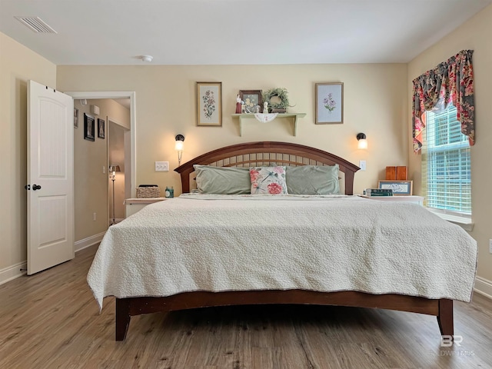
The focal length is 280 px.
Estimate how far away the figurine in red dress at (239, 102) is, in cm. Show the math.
Opposite edges: (239, 93), (237, 113)
Real size ≈ 25.6 cm
Size in pixels = √((239 − 237)² + (113 − 93)²) = 20 px
Distance from the camera = focal length × real size ÷ size in pixels = 280 × 25.6 ÷ 20 = 358.4 cm
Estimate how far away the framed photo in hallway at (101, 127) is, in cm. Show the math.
Opposite edges: (101, 118), (101, 138)
Real size ≈ 33.2 cm
Size in pixels = 138 − 118 = 20 px
Distance from the camera = focal length × real size ÷ size in pixels = 280 × 33.2 ÷ 20 = 464.8 cm
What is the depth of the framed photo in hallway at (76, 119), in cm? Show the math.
Opposite edges: (76, 108), (76, 128)
Real size ≈ 28.9 cm
Size in pixels = 128 − 108 = 20 px
Distance from the camera = focal length × real size ÷ size in pixels = 280 × 28.9 ÷ 20 = 404.6 cm
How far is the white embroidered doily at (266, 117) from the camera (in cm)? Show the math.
Opposite edges: (253, 114), (278, 114)
Real size ≈ 30.0 cm
Size in pixels = 278 − 253 = 25 px
Distance from the camera = focal length × real size ÷ size in pixels = 280 × 30.0 ÷ 25 = 336.0 cm
